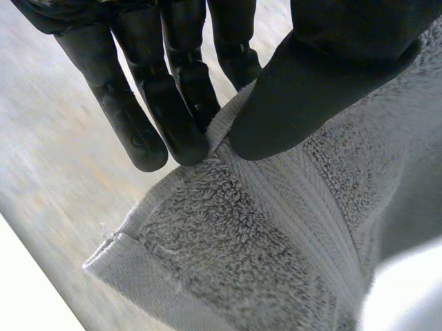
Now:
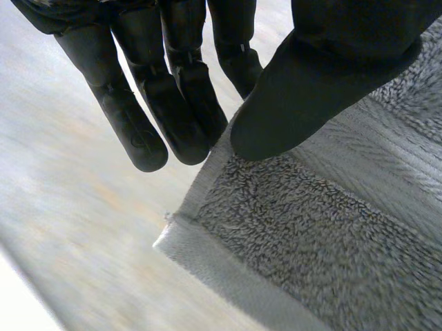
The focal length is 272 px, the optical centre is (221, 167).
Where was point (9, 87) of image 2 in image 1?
[16, 73]
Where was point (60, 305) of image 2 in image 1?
[53, 268]
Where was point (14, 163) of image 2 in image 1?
[18, 142]
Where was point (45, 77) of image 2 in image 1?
[50, 66]
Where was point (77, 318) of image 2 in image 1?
[67, 280]
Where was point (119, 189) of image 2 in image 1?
[111, 171]
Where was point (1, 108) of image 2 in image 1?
[8, 92]
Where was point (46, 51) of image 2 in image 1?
[51, 42]
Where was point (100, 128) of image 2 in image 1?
[97, 116]
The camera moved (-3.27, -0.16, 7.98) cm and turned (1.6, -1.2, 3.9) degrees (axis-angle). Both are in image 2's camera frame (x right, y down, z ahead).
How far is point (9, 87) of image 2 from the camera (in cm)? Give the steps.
Match in image 1: (16, 73)
Lens distortion: small
Without the rotation = (16, 73) rotated by (-1.6, 1.2, -3.9) degrees = (21, 96)
Shift in x = 21 - 9 = 12 px
Pixels from centre = 21 - 221 = -200 px
Depth = (focal length · move right - pixels from centre · move ahead) / shift = (272 · (-3.27) - (-200) · 7.98) / 12 = (-889.44 - (-1596)) / 12 = 706.56 / 12 = 58.9 cm
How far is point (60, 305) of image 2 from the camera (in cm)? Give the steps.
Match in image 1: (53, 268)
Lens distortion: small
Without the rotation = (53, 268) rotated by (-1.6, 1.2, -3.9) degrees = (66, 286)
Shift in y = 286 - 305 = -19 px
Pixels from centre = 286 - 167 = 119 px
Depth = (focal length · move down - pixels from centre · move ahead) / shift = (272 · (-0.16) - 119 · 7.98) / (-19) = (-43.52 - 949.62) / (-19) = -993.14 / (-19) = 52.3 cm
